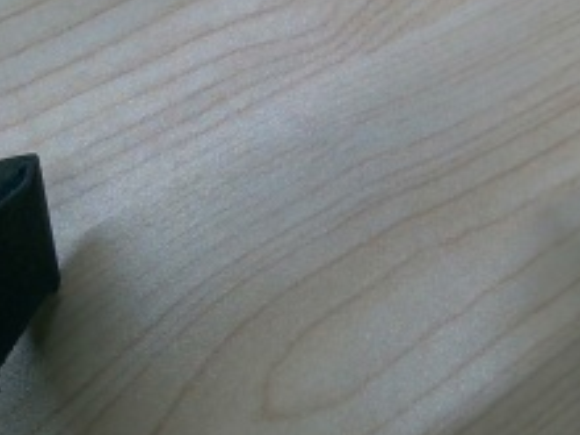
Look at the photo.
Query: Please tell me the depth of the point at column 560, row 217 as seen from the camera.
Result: The depth is 10.1 centimetres.
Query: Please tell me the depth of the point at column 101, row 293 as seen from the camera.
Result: The depth is 9.6 centimetres.
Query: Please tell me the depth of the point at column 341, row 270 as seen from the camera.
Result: The depth is 9.8 centimetres.
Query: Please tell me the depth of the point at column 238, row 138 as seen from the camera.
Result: The depth is 10.6 centimetres.
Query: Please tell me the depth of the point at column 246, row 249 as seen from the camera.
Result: The depth is 9.9 centimetres.
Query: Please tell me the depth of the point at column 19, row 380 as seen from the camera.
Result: The depth is 9.2 centimetres.
